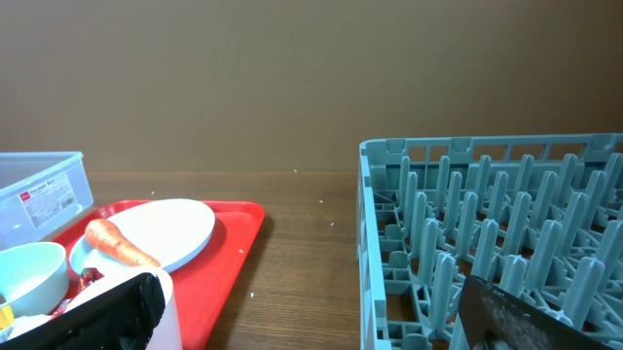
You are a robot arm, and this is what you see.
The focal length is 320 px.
If someone slid the carrot farther out on the gripper's same side, would it move left or right as seen by the camera? Format: JSON
Answer: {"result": "left"}
As the wrist camera sees it, which direction, left or right, brings the gripper toward contact with the carrot? Format: JSON
Answer: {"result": "left"}
